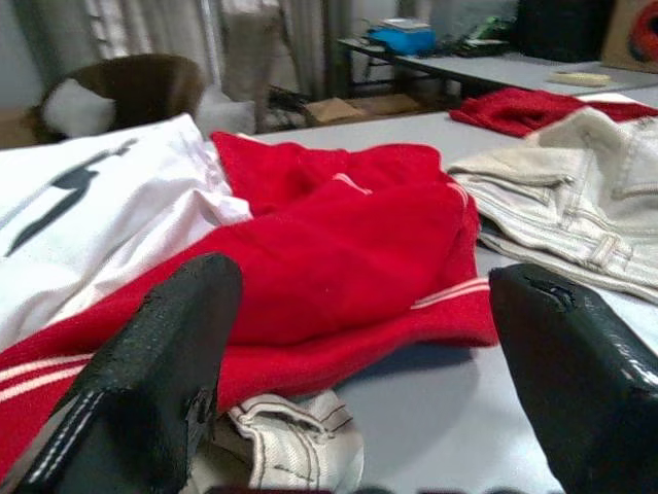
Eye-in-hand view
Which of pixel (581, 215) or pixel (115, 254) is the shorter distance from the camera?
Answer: pixel (115, 254)
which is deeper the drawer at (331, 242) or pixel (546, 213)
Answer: can't see any drawer
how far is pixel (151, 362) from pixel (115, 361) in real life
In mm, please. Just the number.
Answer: 5
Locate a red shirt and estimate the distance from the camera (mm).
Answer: (339, 257), 186 millimeters
